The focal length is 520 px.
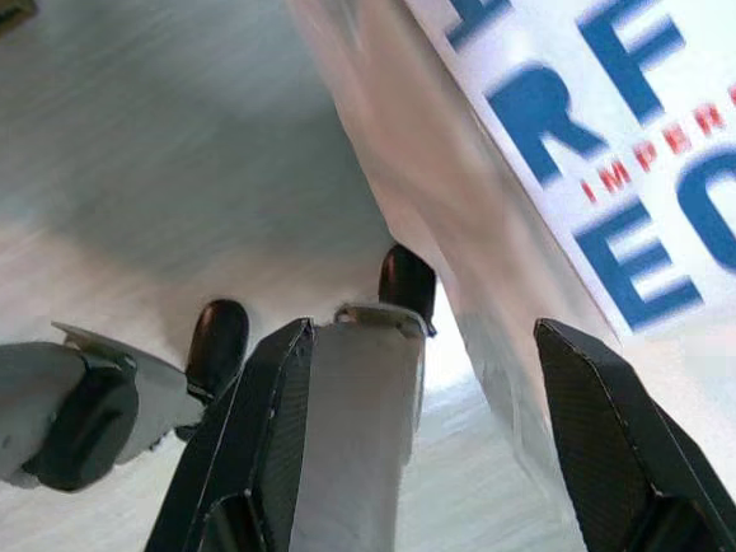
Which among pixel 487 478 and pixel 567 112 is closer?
pixel 567 112

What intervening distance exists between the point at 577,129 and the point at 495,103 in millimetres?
25

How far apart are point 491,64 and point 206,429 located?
0.408 ft

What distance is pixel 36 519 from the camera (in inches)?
28.86

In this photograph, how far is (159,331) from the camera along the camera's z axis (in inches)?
25.96

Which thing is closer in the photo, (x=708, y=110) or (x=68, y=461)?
(x=708, y=110)

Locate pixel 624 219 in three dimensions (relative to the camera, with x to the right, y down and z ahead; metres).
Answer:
(0.072, -0.016, 0.141)

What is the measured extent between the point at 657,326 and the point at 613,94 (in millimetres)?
67

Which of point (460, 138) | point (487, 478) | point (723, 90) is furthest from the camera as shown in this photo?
point (487, 478)

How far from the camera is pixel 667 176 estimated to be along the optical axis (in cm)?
13.3

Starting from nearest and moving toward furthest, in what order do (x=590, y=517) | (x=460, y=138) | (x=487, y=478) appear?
(x=590, y=517) < (x=460, y=138) < (x=487, y=478)

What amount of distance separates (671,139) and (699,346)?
0.059 metres

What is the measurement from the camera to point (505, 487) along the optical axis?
0.637 m

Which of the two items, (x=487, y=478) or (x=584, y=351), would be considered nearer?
(x=584, y=351)

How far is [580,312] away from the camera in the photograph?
16.0cm

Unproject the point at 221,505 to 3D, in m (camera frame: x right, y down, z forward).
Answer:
(-0.019, 0.029, 0.066)

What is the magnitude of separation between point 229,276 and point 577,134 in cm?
55.8

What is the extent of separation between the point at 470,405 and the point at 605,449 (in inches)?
22.62

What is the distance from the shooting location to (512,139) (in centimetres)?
15.2

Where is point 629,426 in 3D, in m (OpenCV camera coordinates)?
(0.038, 0.022, 0.074)

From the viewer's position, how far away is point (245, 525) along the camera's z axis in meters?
0.069

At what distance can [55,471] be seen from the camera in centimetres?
30.9

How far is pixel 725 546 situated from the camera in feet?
0.200
